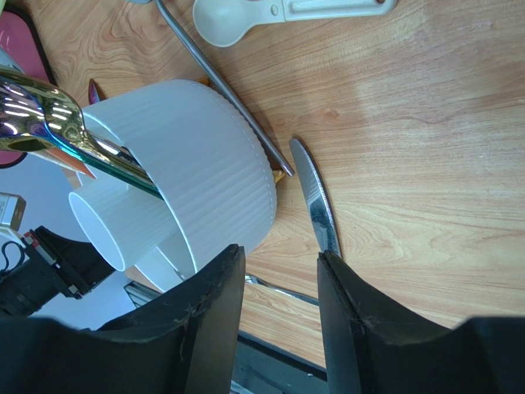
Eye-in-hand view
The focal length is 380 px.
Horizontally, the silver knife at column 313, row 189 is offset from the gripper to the right.
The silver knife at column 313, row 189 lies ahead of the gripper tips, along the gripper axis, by 9.5cm.
